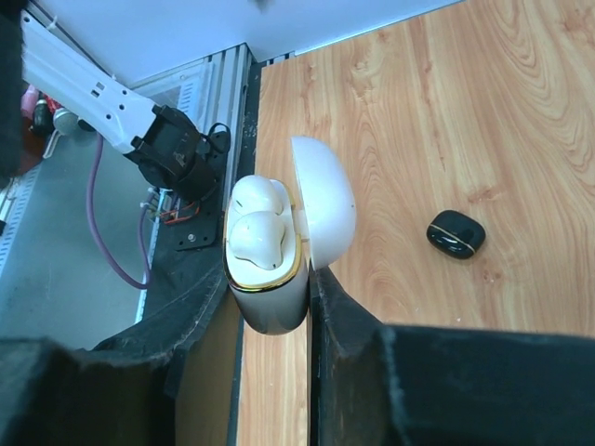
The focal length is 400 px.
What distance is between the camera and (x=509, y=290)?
15.32 inches

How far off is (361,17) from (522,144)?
1.255 feet

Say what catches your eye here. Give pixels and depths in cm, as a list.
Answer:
- white charging case [269, 303]: 10.8 cm

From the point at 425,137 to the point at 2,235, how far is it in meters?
0.785

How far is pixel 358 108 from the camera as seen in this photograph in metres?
0.563

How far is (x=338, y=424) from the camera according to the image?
0.061 m

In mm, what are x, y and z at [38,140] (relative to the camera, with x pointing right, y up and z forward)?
(-545, 173, 814)

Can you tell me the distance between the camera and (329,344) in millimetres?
71

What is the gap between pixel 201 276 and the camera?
0.528m

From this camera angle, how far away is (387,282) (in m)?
0.436

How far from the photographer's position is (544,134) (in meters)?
0.446

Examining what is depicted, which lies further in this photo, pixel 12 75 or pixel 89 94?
pixel 89 94

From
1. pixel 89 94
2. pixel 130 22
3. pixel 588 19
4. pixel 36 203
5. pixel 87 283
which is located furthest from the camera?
pixel 36 203

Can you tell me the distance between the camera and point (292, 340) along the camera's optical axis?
44.6 centimetres

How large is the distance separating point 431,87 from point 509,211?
20.4cm

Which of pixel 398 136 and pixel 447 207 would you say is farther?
pixel 398 136

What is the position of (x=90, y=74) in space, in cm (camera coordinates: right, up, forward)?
(-22.8, 16.3, 42.8)

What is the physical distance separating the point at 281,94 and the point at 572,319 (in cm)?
48.5
